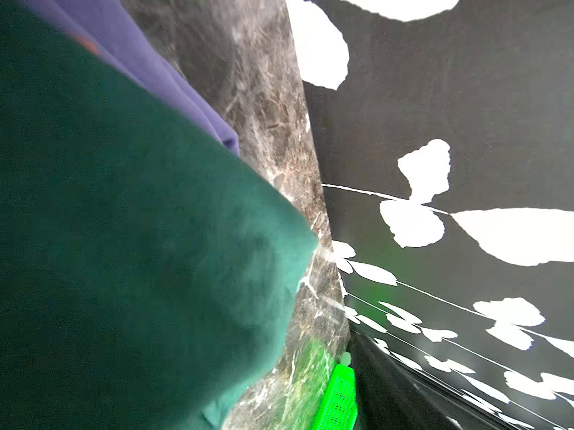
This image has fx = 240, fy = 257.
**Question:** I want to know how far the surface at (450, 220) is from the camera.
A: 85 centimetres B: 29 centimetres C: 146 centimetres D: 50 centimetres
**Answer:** B

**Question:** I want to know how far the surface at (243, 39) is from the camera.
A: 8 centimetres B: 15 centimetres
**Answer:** B

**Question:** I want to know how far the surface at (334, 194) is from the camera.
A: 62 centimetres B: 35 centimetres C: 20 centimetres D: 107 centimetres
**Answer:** B

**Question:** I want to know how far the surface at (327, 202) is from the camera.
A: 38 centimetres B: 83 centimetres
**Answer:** A

